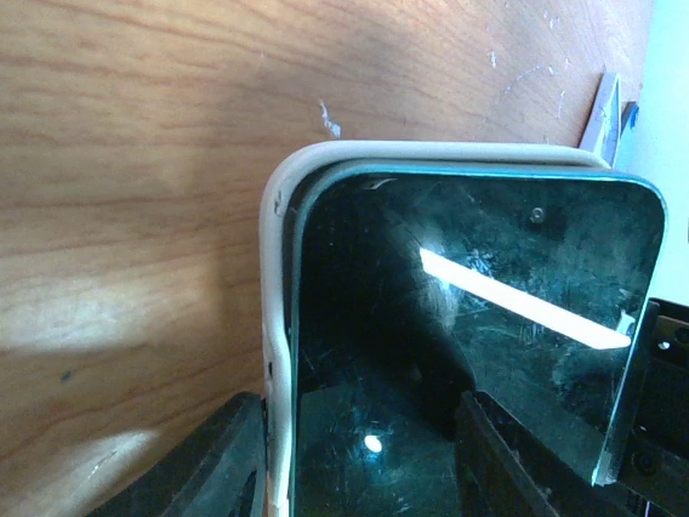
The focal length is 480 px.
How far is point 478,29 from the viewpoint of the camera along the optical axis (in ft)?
0.550

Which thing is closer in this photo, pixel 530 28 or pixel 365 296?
pixel 365 296

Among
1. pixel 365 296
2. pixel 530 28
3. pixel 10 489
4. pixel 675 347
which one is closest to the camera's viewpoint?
pixel 10 489

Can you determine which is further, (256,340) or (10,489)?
(256,340)

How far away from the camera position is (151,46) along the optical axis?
7.2cm

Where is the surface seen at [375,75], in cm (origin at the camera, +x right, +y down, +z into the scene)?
(0.8, -4.7, 12.1)

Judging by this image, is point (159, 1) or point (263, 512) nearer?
point (159, 1)

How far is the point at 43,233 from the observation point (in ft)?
0.213

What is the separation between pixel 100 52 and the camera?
67 mm

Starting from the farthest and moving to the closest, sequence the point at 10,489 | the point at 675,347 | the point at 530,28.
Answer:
1. the point at 530,28
2. the point at 675,347
3. the point at 10,489

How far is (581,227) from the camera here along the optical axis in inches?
3.92

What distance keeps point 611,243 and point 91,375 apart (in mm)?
105

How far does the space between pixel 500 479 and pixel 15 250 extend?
2.88 inches

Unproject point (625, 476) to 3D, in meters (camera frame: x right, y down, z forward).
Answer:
(0.098, 0.076, 0.163)

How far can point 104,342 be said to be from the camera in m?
0.075

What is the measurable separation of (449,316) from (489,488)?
3.4cm

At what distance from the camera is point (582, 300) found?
0.107 m

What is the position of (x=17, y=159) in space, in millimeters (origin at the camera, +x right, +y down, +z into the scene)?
(-42, -13, 61)

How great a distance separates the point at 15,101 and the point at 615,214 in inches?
4.27

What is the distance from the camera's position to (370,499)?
0.105 meters

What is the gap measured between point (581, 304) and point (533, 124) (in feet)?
0.530

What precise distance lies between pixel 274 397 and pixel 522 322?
0.055m

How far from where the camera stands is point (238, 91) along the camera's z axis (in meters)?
0.087
